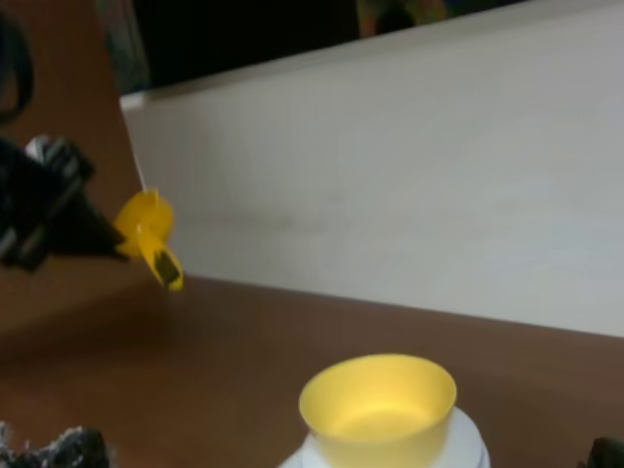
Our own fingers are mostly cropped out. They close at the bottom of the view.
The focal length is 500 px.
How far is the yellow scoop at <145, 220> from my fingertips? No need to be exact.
roughly 40 centimetres

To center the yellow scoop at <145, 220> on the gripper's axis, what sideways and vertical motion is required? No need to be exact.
left 19 centimetres, down 7 centimetres

